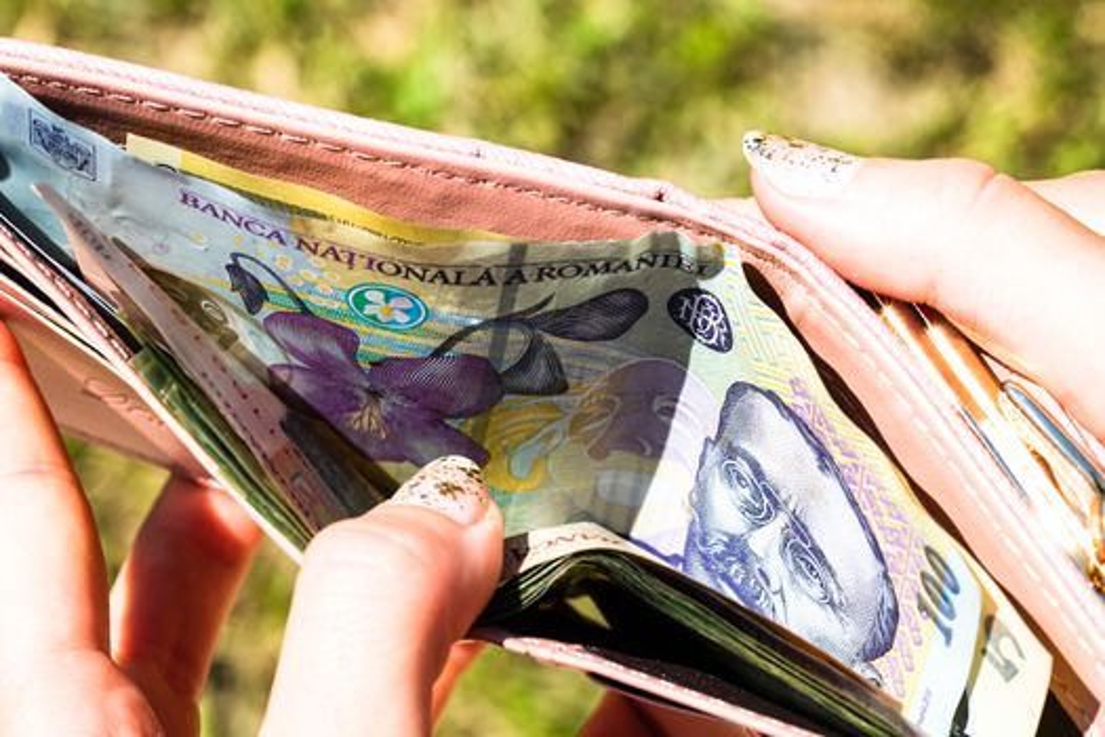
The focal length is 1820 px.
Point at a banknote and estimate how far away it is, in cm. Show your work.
Location: (295, 196)
Edges: (127, 146), (497, 238)
Apparent span = sqrt((497 - 127)^2 + (238 - 146)^2) = 381 px
Actual span ≈ 5.2 cm
Distance from the camera = focal length * actual span / apparent span = 1820 * 5.2 / 381 = 24.8 cm
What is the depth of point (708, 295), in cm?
26.2
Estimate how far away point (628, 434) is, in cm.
28.8
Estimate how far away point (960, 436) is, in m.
0.25
